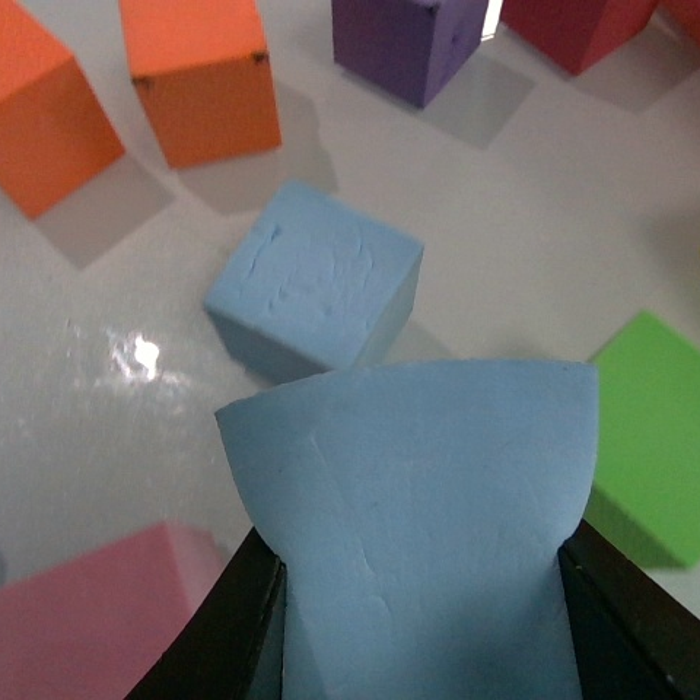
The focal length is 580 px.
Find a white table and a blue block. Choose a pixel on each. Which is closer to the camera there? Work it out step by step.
White table: at (50, 407), depth ≈ 25.3 cm
Blue block: at (314, 285), depth ≈ 20.2 cm
Depths: 20.2 < 25.3
Answer: blue block
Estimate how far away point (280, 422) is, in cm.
8.6
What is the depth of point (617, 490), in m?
0.174
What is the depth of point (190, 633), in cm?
6.7
